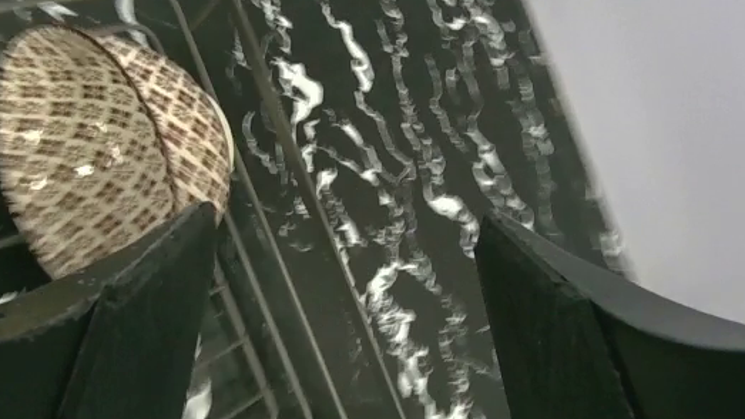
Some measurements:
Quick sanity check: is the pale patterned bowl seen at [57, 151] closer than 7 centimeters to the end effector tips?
no
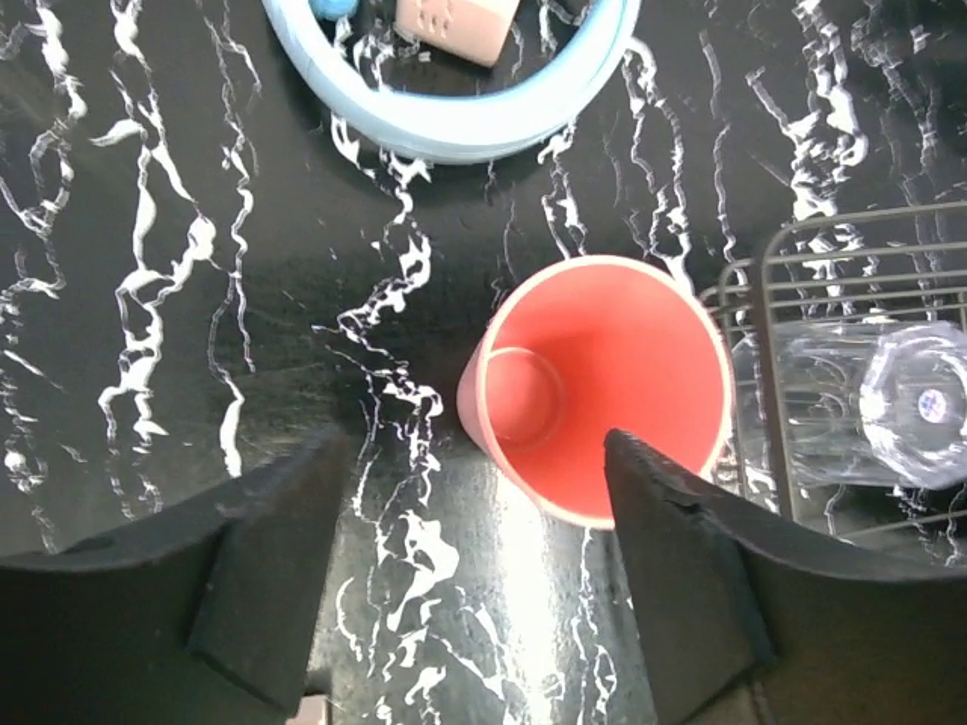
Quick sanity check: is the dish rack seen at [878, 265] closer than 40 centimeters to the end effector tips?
yes
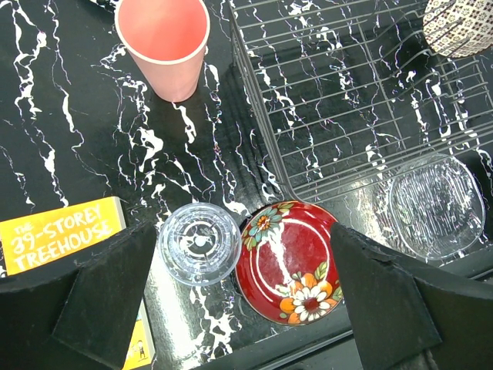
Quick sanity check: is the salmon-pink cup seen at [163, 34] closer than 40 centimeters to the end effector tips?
yes
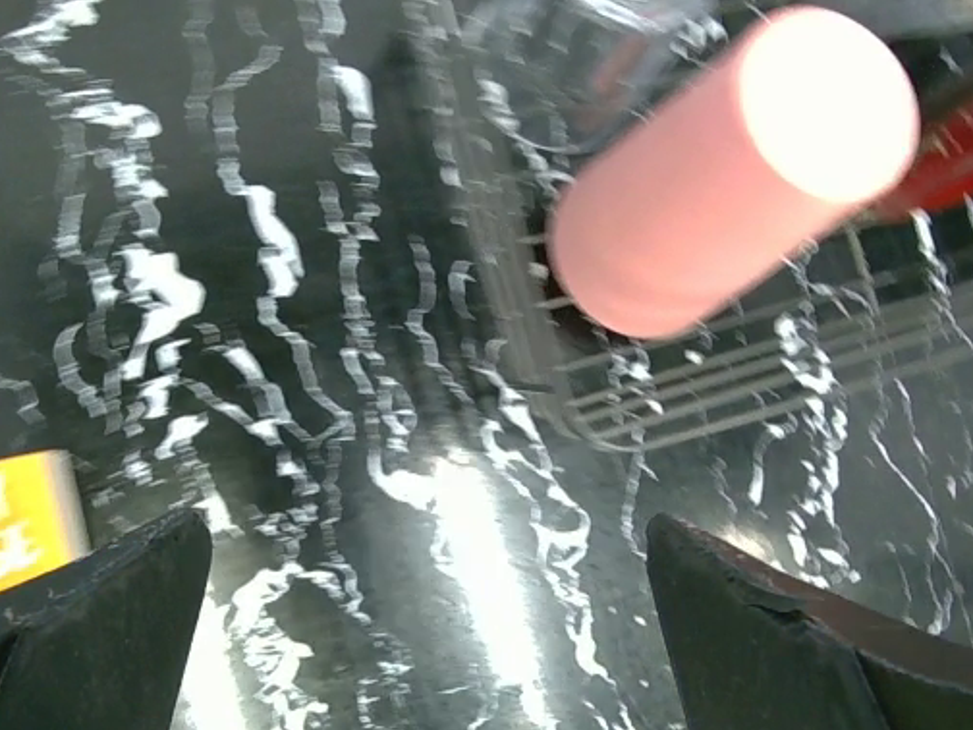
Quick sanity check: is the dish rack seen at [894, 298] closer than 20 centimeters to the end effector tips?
no
